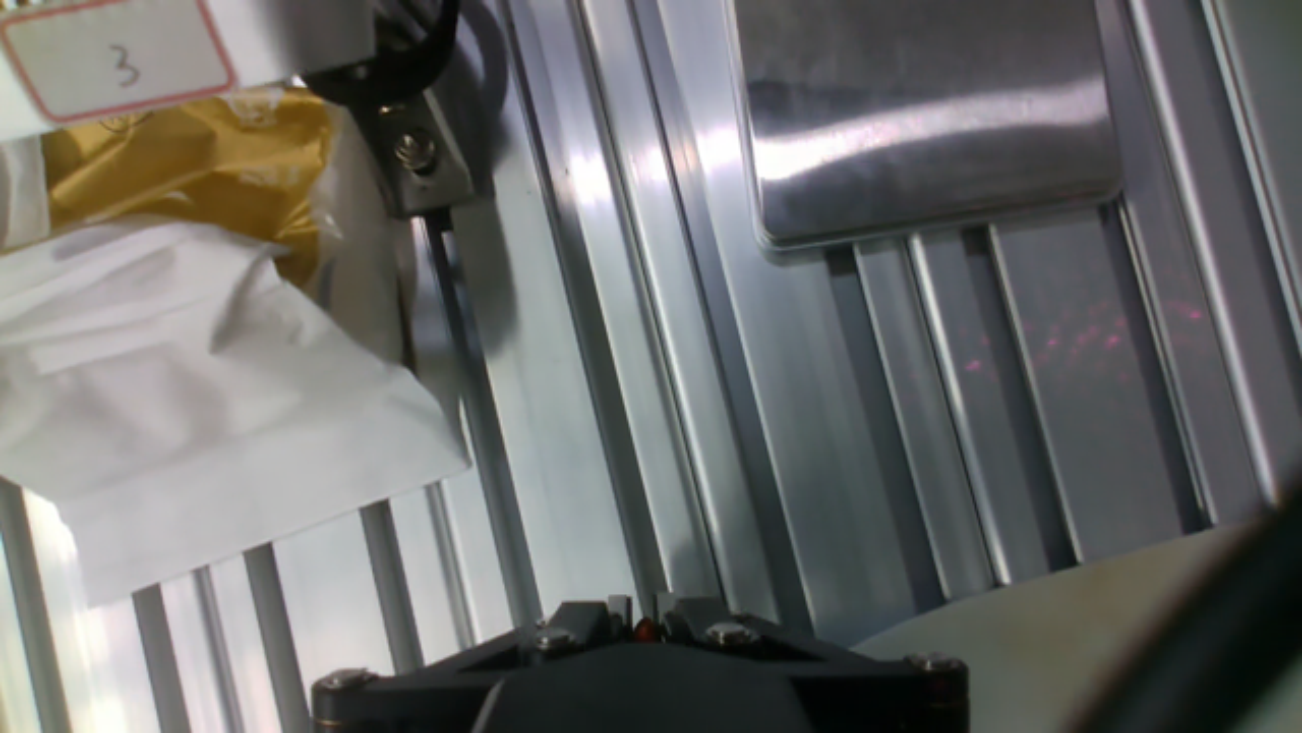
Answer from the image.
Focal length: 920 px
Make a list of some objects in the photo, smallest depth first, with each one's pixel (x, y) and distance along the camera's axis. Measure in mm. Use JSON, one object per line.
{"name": "white paper bag", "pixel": [182, 406], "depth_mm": 265}
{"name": "gold foil packet", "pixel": [249, 163], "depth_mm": 267}

